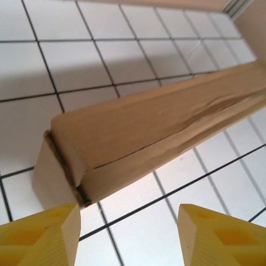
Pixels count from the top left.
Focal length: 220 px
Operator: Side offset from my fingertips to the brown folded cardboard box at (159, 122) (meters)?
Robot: 0.022 meters right.
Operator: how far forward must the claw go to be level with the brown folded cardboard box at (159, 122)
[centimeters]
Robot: 7.2 centimeters.
